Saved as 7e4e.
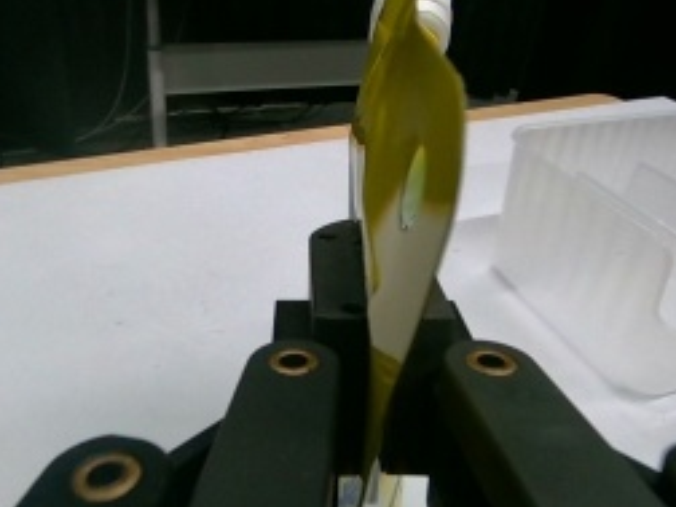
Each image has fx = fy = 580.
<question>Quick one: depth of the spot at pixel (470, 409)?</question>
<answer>66 millimetres</answer>
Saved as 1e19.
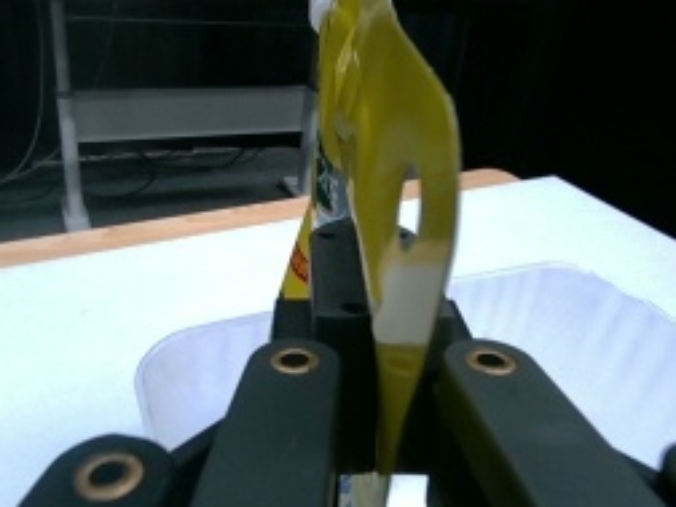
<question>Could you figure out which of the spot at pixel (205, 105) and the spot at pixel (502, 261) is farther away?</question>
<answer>the spot at pixel (205, 105)</answer>
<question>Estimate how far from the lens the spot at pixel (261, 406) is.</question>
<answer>65 millimetres</answer>
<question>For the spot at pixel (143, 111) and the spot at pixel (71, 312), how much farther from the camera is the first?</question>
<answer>1270 millimetres</answer>
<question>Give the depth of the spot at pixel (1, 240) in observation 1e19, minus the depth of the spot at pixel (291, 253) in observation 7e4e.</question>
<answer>1174 millimetres</answer>
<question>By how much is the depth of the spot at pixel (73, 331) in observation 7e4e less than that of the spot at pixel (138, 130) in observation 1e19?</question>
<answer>1350 millimetres</answer>
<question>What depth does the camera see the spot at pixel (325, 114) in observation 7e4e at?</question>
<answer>2177 millimetres</answer>
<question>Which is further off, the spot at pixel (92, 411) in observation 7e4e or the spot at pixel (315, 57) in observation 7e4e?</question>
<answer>the spot at pixel (315, 57) in observation 7e4e</answer>
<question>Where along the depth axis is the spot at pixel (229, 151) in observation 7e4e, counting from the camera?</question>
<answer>518 millimetres</answer>
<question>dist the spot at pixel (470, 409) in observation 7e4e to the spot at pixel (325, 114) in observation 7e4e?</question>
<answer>2181 millimetres</answer>
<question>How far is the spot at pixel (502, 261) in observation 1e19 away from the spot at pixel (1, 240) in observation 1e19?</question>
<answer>1508 millimetres</answer>
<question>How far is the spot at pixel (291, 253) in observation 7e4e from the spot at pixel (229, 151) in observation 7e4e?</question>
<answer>184 millimetres</answer>
